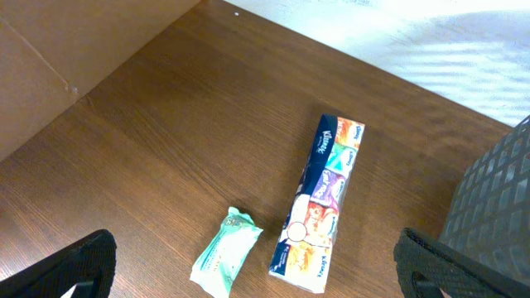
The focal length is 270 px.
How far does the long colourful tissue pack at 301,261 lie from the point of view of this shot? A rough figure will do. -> 0.35 m
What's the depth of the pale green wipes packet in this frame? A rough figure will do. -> 0.37 m
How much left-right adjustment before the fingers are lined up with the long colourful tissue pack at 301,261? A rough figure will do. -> 0.05 m right
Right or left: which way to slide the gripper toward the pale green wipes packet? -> Left
